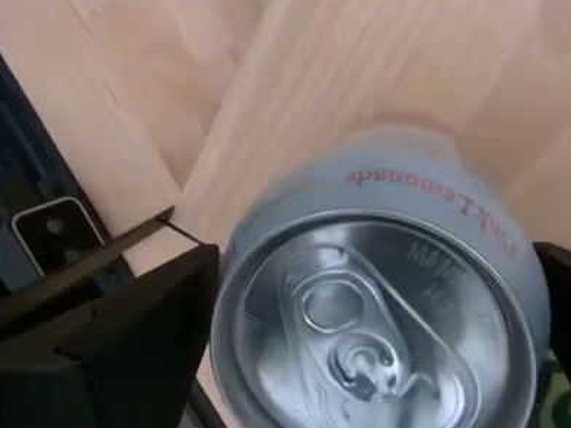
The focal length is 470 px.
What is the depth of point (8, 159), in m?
0.25
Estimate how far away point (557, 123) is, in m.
0.17
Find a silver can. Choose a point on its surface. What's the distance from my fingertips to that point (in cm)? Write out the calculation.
Where the fingertips would meet: pixel (381, 259), depth ≈ 10.9 cm
Silver can: pixel (380, 300), depth ≈ 8.4 cm
Ahead = object depth - fingertip depth = 8.4 - 10.9 = -2.5 cm
Right of the fingertips ≈ -0.2 cm
Down from the fingertips ≈ 0.3 cm
Straight-line distance = √(ahead² + right² + down²) = √((-2.5)² + (-0.2)² + 0.3²) = 2.5 cm
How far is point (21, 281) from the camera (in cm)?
22.4
